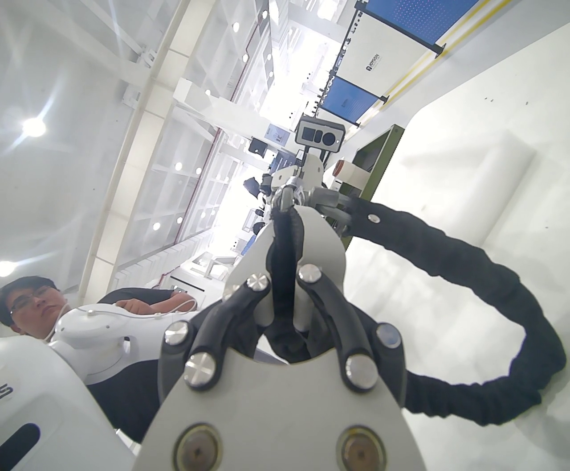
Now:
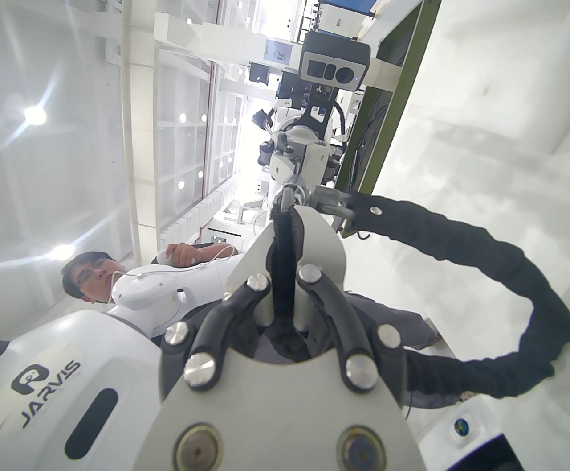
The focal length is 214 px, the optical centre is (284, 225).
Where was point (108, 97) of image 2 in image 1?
[113, 131]
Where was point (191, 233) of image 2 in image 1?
[151, 278]
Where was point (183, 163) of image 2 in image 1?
[165, 206]
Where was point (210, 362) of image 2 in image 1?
on the gripper
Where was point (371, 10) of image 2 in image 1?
[357, 121]
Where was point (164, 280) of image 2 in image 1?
[113, 323]
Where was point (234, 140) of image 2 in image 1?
[222, 196]
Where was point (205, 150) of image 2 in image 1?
[191, 198]
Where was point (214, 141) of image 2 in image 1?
[202, 193]
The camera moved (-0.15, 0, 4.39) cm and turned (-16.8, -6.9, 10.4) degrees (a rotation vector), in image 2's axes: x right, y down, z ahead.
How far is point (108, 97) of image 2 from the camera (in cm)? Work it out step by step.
In image 1: (113, 131)
Lens distortion: too large to triangulate
Estimated depth ≈ 326.6 cm
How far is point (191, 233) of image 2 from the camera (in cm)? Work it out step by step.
In image 1: (151, 278)
Lens distortion: small
Without the rotation = (151, 278) rotated by (16.8, 6.9, -10.4) degrees = (194, 232)
Parallax in x = 194 − 191 = 3 px, too small to triangulate
Estimated depth ≈ 557.7 cm
